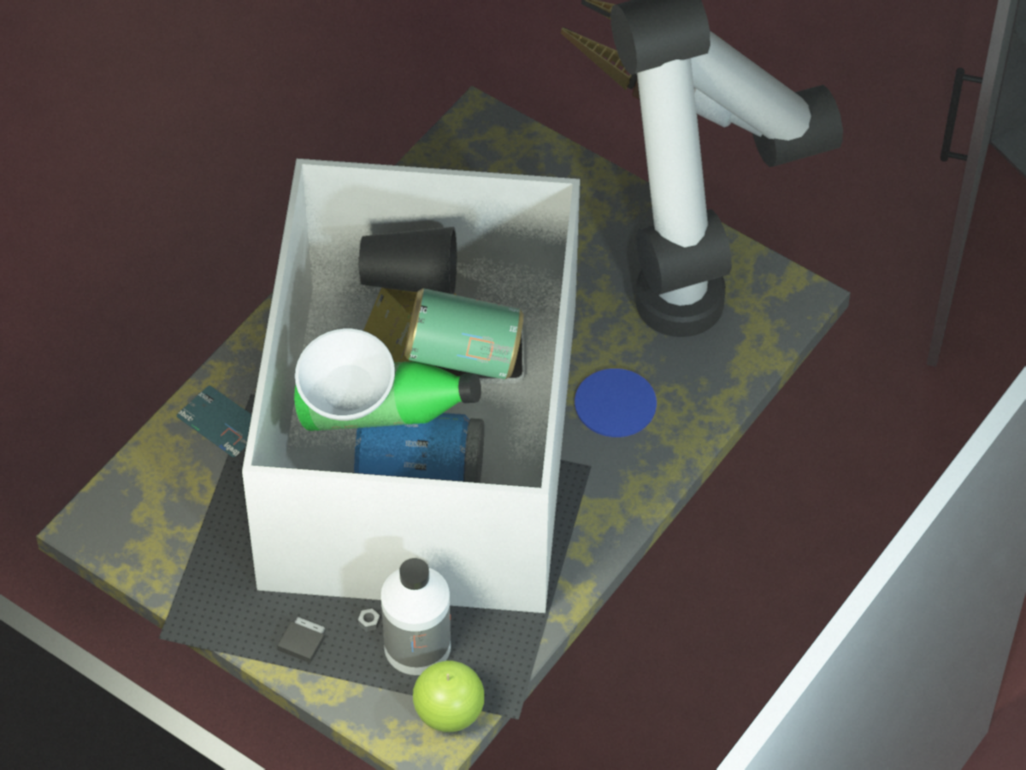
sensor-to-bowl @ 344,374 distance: 10 feet
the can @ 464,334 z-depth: 10 feet
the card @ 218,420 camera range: 11 feet
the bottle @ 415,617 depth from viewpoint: 10 feet
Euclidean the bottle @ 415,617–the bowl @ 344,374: 1 foot
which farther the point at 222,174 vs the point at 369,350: The point at 222,174
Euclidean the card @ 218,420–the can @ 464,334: 1 foot
